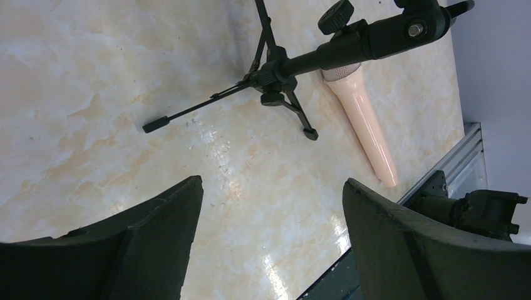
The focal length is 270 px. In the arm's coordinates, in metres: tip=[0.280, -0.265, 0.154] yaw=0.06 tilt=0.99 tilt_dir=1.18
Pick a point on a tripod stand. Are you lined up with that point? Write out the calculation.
Tripod stand: at (362, 42)
Where the gripper would land if it went straight down: (191, 168)
Error right in the image ≈ 0.048 m
Error up in the image ≈ 0.081 m
Image right, in the arm's axes = (cos(yaw), sin(yaw)) = (cos(0.06), sin(0.06)) = (0.998, 0.060)
Image up, in the arm's axes = (-sin(yaw), cos(yaw)) = (-0.060, 0.998)
Move = error right · image right + error up · image up = 0.048 · (0.998, 0.060) + 0.081 · (-0.060, 0.998) = (0.043, 0.084) m
Goal = tip + move = (0.280, -0.265) + (0.043, 0.084) = (0.323, -0.181) m
Distance to move = √(0.043² + 0.084²) = 0.094 m
Lined up (within 0.02 m)? 0.094 ≥ 0.02, so no
